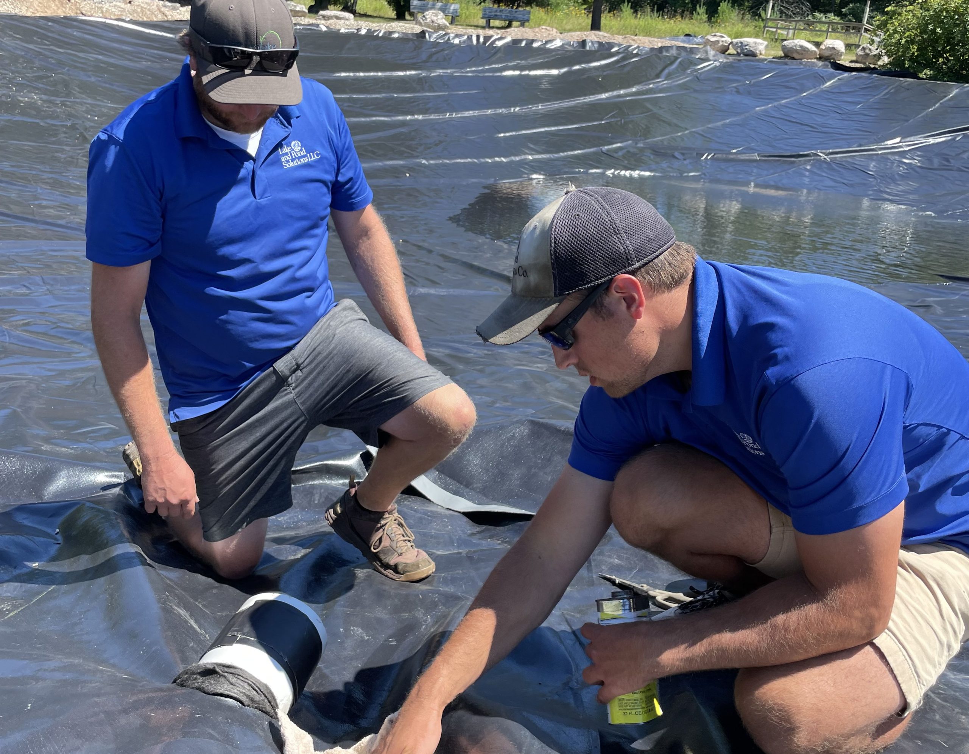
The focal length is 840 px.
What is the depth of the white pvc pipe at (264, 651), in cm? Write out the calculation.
Endpoints: (199, 661), (325, 629)
True size ≈ 23.9 cm
Size in the image = √((325 - 199)² + (661 - 629)²) = 130 px
Depth = focal length × true size / size in the image = 840 × 23.9 / 130 = 154.4 cm
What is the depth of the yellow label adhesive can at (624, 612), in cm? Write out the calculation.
Endpoints: (621, 589), (636, 723)
True size ≈ 25.5 cm
Size in the image = √((636 - 621)² + (723 - 589)²) = 135 px
Depth = focal length × true size / size in the image = 840 × 25.5 / 135 = 158.7 cm
